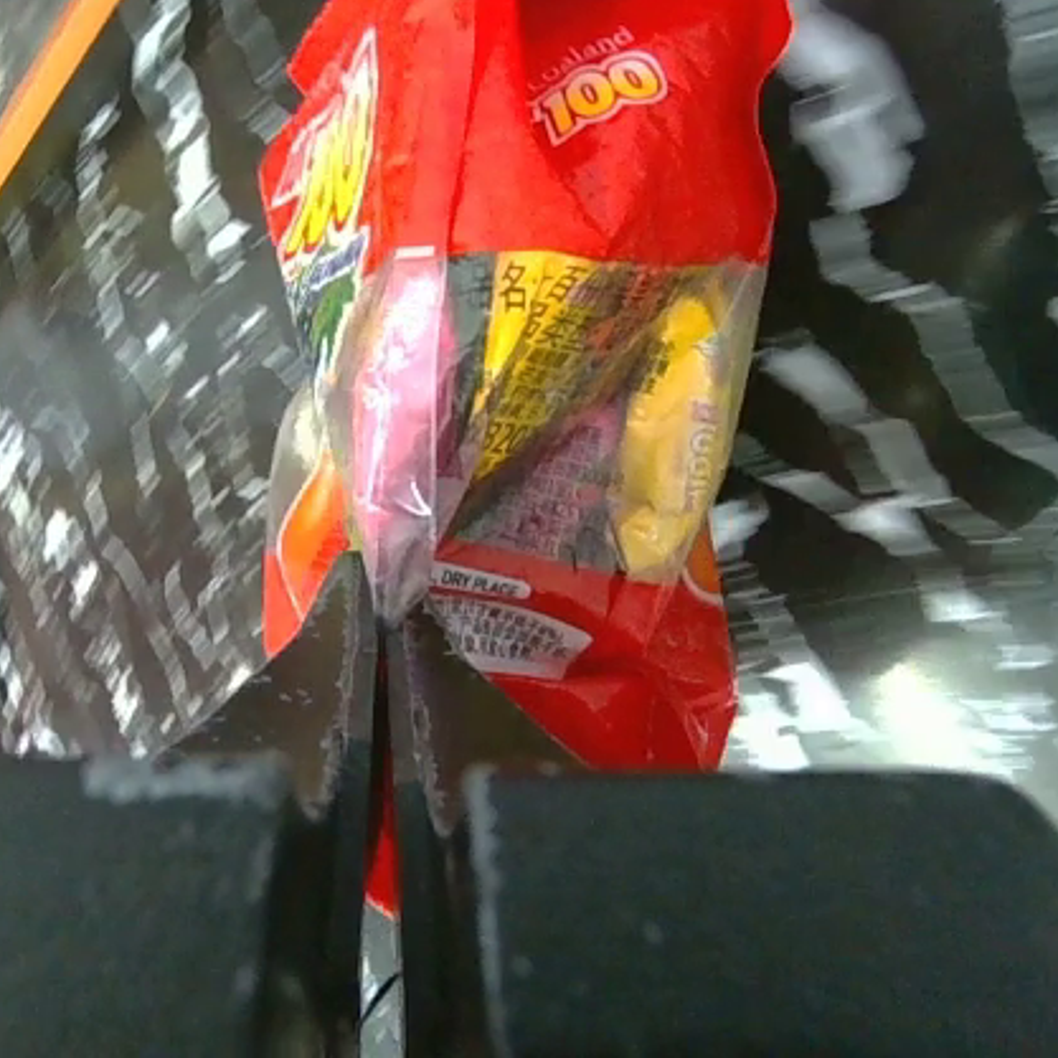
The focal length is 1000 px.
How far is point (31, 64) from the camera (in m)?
0.352
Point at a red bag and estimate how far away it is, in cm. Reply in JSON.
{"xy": [516, 181], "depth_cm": 11.4}
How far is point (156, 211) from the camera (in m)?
0.345
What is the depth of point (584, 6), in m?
0.125
